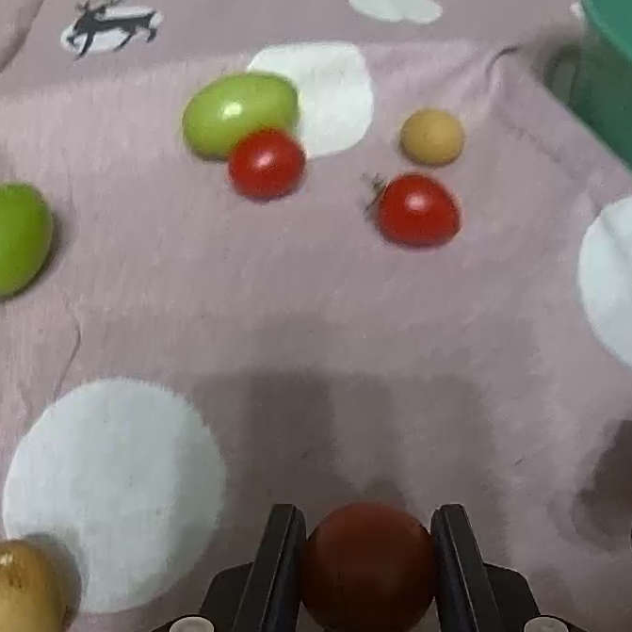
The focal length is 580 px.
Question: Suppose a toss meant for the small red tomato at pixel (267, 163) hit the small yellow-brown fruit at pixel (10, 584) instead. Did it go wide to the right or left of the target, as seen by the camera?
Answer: left

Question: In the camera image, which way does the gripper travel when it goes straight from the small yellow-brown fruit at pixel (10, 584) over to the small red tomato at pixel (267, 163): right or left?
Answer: right

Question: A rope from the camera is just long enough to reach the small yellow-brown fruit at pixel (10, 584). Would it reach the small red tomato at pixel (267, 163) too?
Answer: no

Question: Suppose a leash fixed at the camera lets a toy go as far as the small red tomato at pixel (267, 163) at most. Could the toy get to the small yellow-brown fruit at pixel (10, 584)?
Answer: yes

